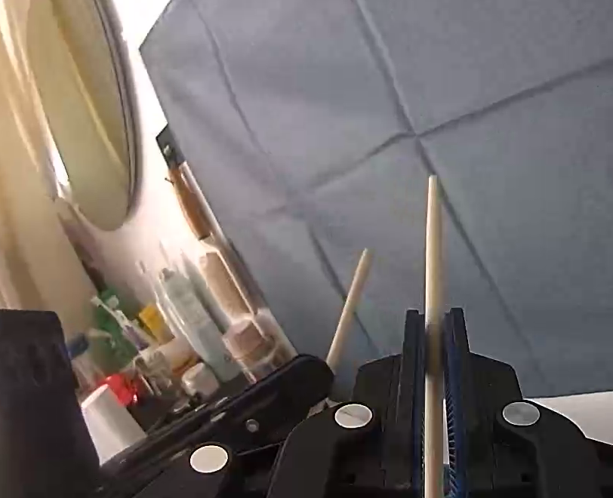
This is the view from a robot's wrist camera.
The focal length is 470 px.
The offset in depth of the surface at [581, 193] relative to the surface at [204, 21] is -200 millimetres.
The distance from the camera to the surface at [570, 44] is 262 millimetres.
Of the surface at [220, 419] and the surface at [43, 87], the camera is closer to the surface at [220, 419].
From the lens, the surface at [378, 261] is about 490 millimetres away.
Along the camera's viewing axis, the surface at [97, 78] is 734 millimetres out.
